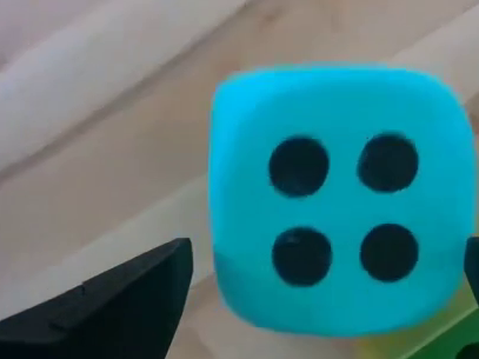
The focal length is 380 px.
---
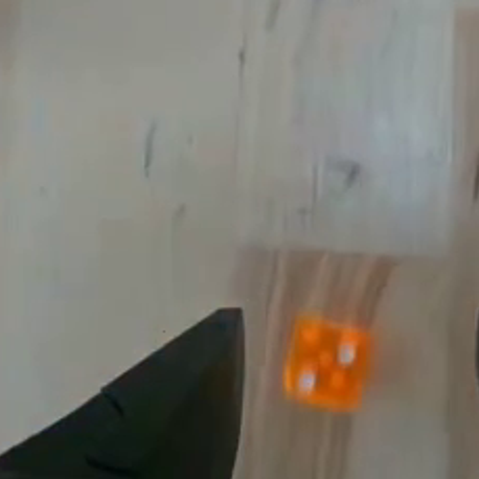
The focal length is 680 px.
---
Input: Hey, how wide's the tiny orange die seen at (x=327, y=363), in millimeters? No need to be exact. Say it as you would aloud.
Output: sixteen millimetres
